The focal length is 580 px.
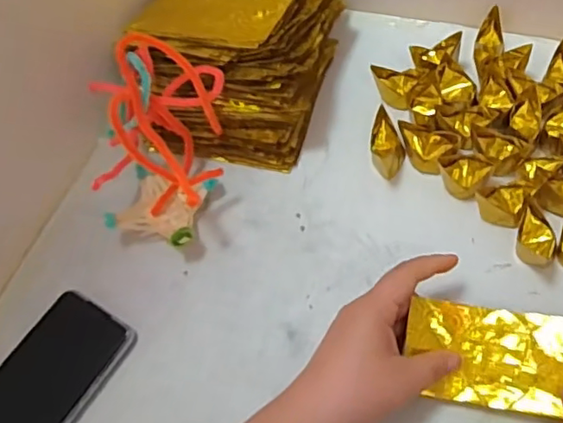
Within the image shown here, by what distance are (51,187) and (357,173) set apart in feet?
0.90

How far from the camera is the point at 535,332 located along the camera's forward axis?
0.42 metres

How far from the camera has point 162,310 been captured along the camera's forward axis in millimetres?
537

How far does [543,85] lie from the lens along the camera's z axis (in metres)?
0.52

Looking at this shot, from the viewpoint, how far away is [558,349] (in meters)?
0.41

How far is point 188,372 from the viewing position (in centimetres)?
51.2

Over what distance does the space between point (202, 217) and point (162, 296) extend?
0.248ft

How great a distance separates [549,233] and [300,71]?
26.1 cm

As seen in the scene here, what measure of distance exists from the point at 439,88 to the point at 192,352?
31.7 centimetres

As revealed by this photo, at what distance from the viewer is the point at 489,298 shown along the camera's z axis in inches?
18.47

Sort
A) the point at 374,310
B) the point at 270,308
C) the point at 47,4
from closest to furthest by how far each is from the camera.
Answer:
the point at 374,310
the point at 47,4
the point at 270,308

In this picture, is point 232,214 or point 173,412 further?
point 232,214

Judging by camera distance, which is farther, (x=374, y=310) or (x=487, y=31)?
(x=487, y=31)

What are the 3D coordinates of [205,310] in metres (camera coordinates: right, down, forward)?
(-0.057, 0.080, 0.529)

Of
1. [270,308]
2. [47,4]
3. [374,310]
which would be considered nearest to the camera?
[374,310]

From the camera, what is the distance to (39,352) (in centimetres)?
52.4

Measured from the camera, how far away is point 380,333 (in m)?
0.41

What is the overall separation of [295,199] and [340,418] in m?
0.21

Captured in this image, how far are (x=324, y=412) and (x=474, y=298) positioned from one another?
0.16 meters

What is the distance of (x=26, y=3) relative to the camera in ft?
1.47

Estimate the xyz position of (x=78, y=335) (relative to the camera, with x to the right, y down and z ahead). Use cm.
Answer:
(-15.3, 9.4, 52.2)

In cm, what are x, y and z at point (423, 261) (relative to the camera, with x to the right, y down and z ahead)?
(11.0, 3.8, 43.8)

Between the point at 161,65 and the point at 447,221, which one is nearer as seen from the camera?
the point at 447,221
